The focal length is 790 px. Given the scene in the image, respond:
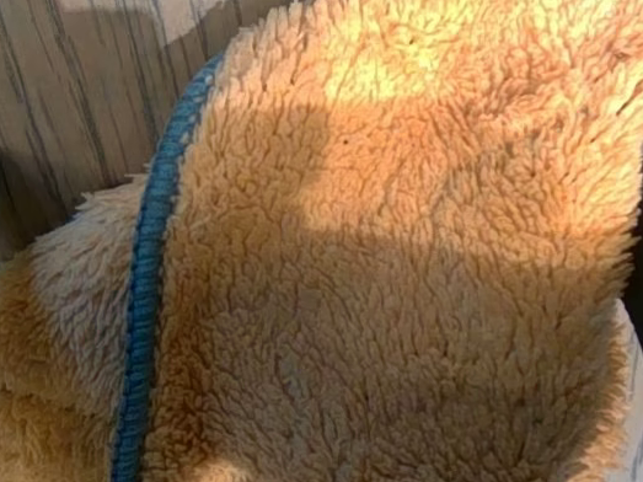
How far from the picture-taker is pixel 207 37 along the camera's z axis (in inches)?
4.29

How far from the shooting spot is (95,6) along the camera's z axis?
0.334 feet

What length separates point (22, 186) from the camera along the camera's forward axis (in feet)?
0.372

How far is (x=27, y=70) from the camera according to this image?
0.104 m

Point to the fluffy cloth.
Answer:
(396, 276)
